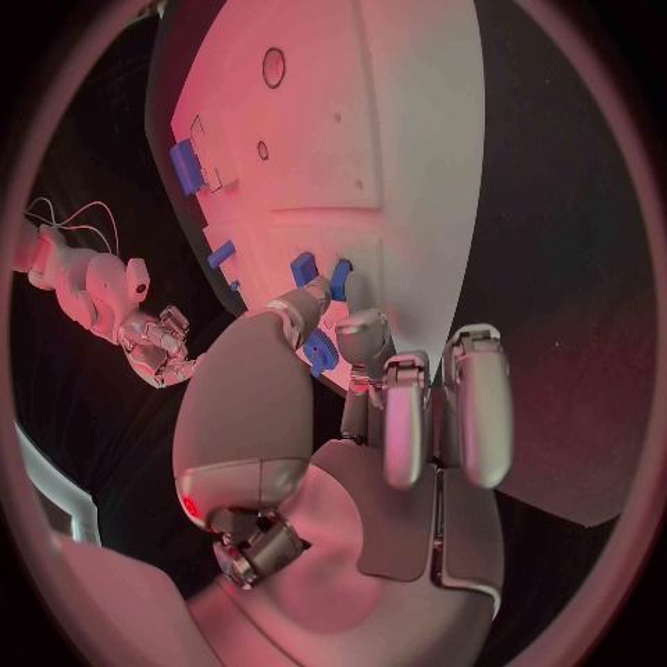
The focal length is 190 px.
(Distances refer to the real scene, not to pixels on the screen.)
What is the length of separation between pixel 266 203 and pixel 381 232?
110mm

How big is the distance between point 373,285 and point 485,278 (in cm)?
7.2

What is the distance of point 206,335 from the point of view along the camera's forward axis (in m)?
0.918

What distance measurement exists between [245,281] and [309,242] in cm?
17.0

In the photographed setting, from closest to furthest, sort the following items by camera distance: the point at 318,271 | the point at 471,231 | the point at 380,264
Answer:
the point at 471,231 < the point at 380,264 < the point at 318,271

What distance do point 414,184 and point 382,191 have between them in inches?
0.71

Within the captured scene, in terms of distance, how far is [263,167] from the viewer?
0.408 feet

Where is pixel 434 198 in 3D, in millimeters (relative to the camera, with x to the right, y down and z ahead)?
(47, -54, 75)

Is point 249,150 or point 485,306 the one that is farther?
point 249,150

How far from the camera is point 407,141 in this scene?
66 millimetres

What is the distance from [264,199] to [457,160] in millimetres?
151

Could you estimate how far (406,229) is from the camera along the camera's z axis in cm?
9.4

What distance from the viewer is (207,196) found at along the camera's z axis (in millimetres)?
209

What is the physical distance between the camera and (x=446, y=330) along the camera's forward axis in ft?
0.372

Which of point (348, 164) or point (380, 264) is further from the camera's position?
point (380, 264)

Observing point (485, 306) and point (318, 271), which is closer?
point (485, 306)

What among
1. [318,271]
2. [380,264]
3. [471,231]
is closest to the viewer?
[471,231]

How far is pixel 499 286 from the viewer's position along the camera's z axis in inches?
3.16

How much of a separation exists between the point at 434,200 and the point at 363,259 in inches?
2.18

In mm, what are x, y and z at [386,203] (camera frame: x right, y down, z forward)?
(27, -58, 92)

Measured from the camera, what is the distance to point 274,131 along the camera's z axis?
0.321 ft

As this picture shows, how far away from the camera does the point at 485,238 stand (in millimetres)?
72

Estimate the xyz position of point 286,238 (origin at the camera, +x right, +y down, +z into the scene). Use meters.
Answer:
(-0.045, -0.070, 0.158)
